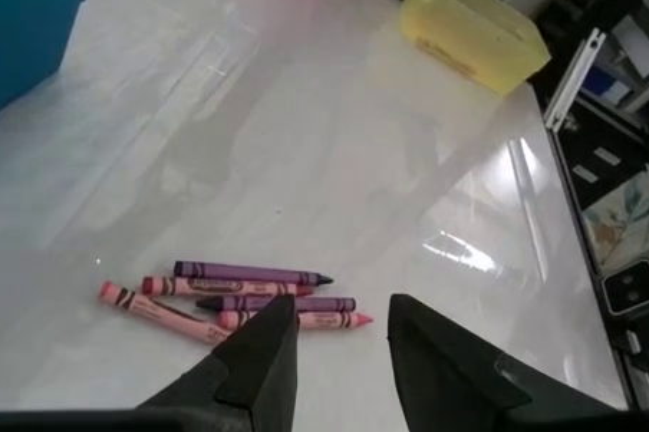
Question: With only rightward moves allowed in the camera's view, which of the red crayon at pixel (157, 284) or the purple crayon at pixel (316, 304) should be moved to close the gap between them?
Answer: the red crayon

Question: If this photo were rotated a quarter turn counterclockwise, would the purple crayon at pixel (316, 304) end up below or above the red crayon at pixel (157, 284)?
Answer: above

